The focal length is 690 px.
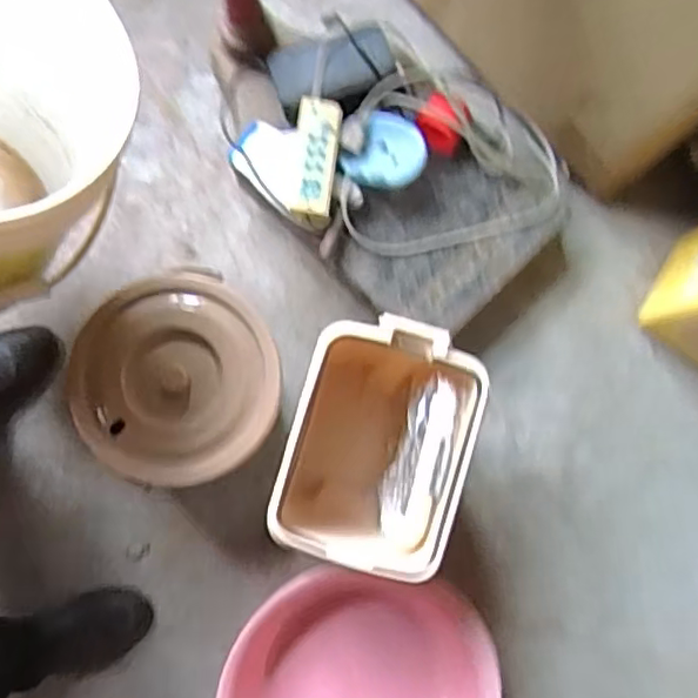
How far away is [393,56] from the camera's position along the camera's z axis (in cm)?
95.1

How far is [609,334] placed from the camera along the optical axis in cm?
107.9

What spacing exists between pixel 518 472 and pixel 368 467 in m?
0.248

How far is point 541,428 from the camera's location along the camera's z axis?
1.077 meters

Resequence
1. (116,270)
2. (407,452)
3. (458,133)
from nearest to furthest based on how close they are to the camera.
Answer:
1. (407,452)
2. (458,133)
3. (116,270)

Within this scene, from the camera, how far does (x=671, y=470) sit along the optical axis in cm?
106.1

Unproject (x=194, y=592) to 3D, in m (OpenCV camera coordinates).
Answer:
(-0.230, 0.362, 1.031)

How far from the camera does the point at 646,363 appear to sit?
42.85 inches

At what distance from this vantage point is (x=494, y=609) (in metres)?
1.018

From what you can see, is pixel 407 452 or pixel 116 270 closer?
pixel 407 452

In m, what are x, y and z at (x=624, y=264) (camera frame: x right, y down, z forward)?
(0.427, -0.130, 1.081)

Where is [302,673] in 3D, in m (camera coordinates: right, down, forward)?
(-0.069, 0.485, 1.037)

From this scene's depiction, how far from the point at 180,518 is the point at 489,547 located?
45.3 cm

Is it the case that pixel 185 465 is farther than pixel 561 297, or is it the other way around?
pixel 561 297

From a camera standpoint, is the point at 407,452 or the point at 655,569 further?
the point at 655,569

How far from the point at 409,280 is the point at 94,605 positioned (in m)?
0.637

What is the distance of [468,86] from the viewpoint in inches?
37.92

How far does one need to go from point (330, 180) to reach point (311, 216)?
5.9 centimetres

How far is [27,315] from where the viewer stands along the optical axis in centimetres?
105.9

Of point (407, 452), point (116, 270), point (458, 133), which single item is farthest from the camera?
point (116, 270)

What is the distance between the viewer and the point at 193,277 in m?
0.857

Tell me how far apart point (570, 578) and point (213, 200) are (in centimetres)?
80.1

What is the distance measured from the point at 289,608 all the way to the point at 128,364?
443mm
